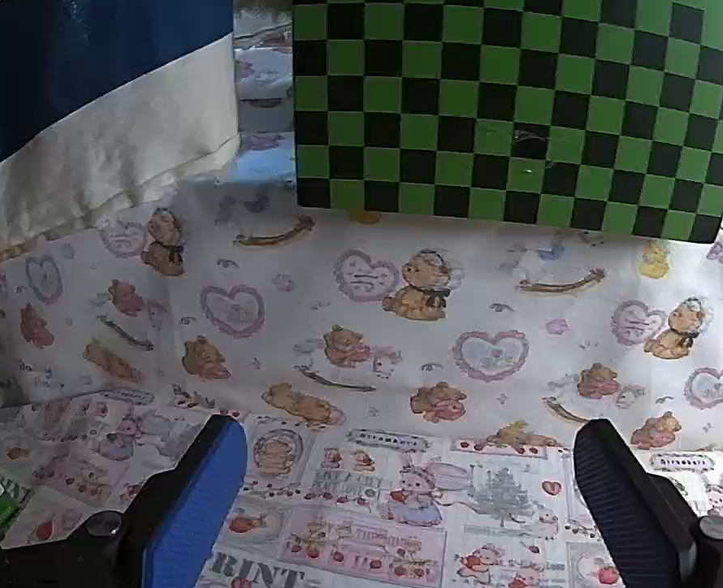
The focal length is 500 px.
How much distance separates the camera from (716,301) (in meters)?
0.201

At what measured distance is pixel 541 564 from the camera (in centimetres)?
19.6

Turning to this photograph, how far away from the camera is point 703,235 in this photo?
167 millimetres

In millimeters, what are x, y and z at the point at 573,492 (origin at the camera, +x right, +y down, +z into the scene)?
(110, 105, 231)

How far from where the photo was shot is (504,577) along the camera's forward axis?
192 millimetres

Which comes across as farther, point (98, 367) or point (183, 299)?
point (98, 367)

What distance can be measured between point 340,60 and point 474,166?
0.061 metres

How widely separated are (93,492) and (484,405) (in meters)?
0.220

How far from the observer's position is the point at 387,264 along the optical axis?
22.3cm

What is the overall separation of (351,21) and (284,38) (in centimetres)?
19.8

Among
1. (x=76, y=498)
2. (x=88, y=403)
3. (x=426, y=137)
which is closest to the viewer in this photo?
(x=426, y=137)

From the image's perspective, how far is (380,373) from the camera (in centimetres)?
25.5

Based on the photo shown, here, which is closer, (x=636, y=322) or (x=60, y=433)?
(x=636, y=322)

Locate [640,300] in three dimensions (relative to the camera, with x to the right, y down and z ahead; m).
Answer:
(0.130, 0.003, 0.207)

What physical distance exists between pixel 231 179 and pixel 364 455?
0.156m

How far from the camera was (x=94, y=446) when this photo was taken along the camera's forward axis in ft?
0.858

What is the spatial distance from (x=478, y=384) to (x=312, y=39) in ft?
0.594

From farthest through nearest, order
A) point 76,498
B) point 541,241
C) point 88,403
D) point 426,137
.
point 88,403 → point 76,498 → point 541,241 → point 426,137

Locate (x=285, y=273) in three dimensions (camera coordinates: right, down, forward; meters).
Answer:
(-0.036, -0.010, 0.236)

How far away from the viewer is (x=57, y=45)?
14.0cm

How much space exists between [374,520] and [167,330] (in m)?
0.152

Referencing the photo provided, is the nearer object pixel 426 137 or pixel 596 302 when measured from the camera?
pixel 426 137

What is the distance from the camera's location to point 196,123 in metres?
0.170
